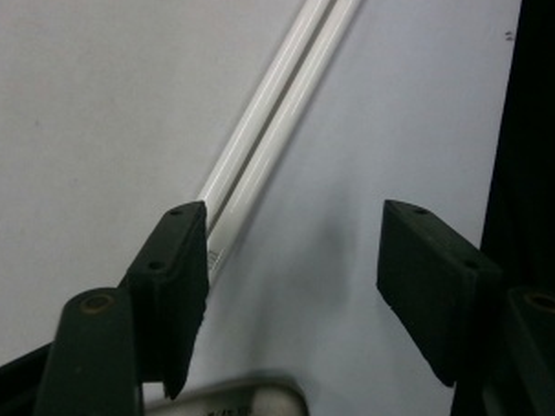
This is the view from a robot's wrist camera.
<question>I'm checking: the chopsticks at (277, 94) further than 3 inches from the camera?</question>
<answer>Yes.</answer>
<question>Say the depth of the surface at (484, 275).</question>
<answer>Approximately 2.7 inches.</answer>
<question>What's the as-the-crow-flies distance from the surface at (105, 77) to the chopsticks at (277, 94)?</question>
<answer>Approximately 2.2 inches.</answer>
